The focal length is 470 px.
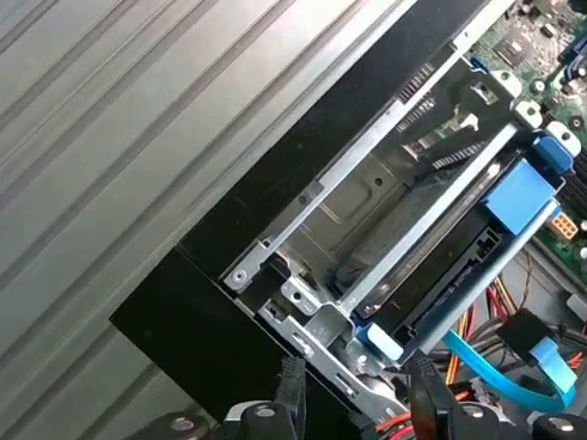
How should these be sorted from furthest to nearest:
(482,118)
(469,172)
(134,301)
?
1. (482,118)
2. (469,172)
3. (134,301)

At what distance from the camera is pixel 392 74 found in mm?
173

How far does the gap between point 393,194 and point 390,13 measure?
0.457ft

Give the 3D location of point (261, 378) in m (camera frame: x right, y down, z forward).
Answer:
(-0.011, 0.056, 0.172)

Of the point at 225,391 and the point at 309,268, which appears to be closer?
the point at 225,391

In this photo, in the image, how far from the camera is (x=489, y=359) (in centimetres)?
34.1

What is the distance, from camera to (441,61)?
0.589 ft

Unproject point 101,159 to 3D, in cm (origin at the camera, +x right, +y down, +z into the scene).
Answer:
(-13.7, -4.4, 34.7)

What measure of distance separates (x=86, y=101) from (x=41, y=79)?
0.035m

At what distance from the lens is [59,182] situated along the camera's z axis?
346mm

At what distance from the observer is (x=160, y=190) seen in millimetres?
348

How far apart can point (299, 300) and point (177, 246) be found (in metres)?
0.051

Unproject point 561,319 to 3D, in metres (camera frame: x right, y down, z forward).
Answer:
(0.202, 0.076, 0.344)

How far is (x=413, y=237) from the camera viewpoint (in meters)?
0.192

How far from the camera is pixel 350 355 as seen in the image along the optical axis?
0.615 feet

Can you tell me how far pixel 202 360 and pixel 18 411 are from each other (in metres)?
0.249

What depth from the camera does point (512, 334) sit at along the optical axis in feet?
0.516

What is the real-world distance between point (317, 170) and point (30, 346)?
0.280m

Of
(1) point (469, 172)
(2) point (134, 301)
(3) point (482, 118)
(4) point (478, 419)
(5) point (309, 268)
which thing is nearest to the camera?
(4) point (478, 419)

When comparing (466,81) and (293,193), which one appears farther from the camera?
(466,81)

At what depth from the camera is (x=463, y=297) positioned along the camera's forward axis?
0.653 ft

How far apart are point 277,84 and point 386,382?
0.236 metres

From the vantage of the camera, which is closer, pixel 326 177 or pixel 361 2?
pixel 326 177
